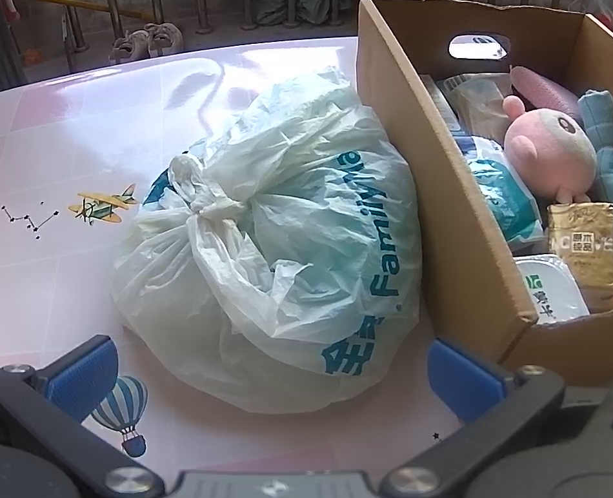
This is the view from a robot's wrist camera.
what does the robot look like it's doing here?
It seems to be lining up to grasp the tied bag.

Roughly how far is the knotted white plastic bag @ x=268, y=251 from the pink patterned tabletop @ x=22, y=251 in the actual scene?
0.256 m

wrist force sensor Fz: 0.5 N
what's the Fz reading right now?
0.5 N

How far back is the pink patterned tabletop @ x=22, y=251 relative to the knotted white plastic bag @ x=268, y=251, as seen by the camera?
0.096 m

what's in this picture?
A tied white FamilyMart plastic bag sits on a printed tabletop between two blue-padded gripper fingers, next to a cardboard box holding a pink toy and some packaged items.

